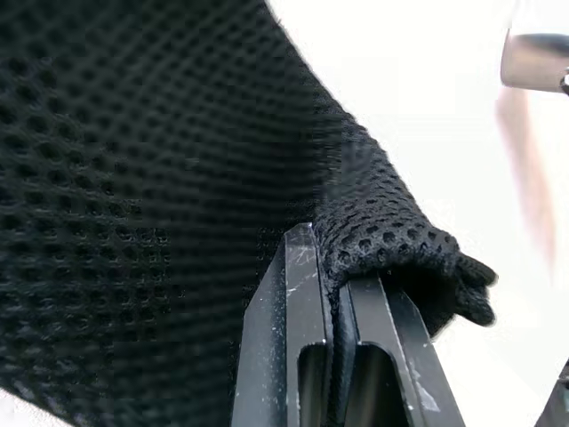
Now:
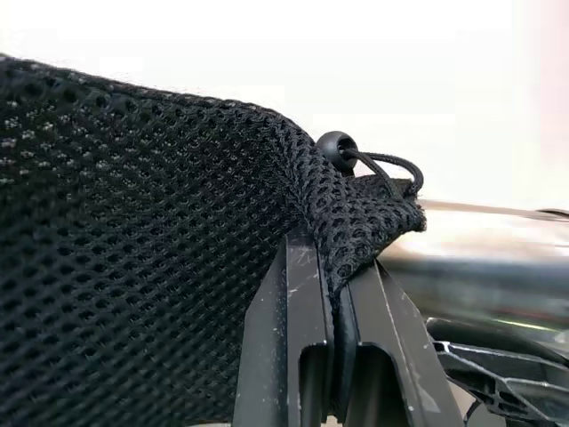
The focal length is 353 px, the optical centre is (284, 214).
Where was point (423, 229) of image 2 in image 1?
moved
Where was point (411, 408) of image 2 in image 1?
on the gripper
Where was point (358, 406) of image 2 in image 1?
on the gripper
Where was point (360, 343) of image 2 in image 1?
on the gripper
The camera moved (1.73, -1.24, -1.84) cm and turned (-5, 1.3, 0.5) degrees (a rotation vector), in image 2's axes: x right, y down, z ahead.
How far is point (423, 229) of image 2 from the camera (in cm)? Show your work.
Match in image 1: it moved, so can't triangulate
Depth by eye: about 7.7 cm
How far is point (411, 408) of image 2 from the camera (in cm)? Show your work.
Match in image 1: it moves with the camera, so can't triangulate
Depth by eye: about 5.4 cm
